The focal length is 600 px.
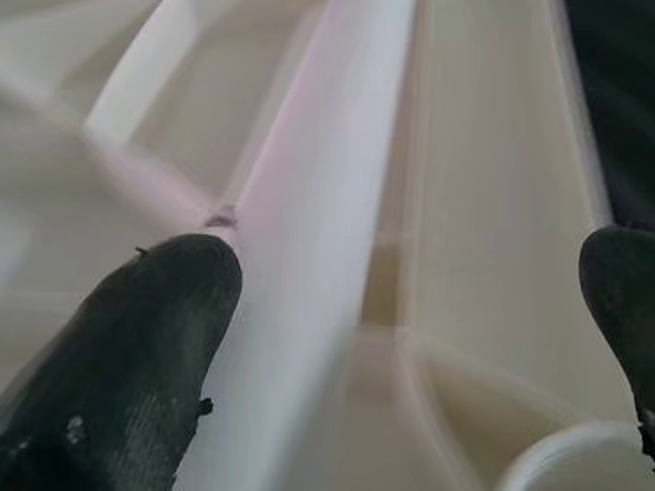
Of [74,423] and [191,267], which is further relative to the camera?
[191,267]

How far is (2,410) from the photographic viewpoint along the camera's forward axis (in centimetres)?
6.2

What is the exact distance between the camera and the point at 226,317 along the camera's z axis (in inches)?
3.58

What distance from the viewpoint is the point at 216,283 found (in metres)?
0.089

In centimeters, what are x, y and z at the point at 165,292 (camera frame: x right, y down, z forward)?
(-2.1, 0.6, 8.0)

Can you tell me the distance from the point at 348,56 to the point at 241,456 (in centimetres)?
11.0

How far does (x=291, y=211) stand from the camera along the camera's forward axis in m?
0.123

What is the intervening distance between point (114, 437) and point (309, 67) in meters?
0.121

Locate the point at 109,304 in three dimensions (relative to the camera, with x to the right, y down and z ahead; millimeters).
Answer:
(-26, 7, 75)

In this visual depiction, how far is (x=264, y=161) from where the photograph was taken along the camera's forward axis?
0.138 meters

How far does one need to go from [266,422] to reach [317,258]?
34 mm

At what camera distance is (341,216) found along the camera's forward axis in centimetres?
12.9

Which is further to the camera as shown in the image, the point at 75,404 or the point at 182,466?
the point at 182,466

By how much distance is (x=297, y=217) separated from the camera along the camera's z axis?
4.81 inches

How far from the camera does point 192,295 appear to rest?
3.28 inches

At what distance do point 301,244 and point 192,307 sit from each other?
0.129ft

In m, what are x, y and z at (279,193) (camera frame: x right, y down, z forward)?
(-0.010, -0.011, 0.126)

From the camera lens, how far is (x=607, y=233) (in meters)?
0.095
